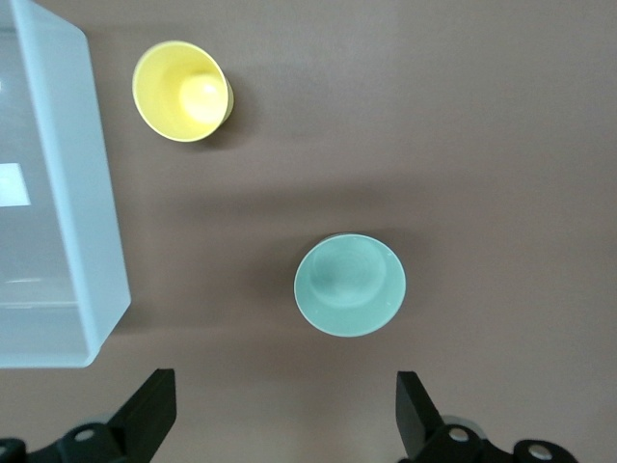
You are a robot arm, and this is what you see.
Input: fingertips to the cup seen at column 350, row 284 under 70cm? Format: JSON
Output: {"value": true}
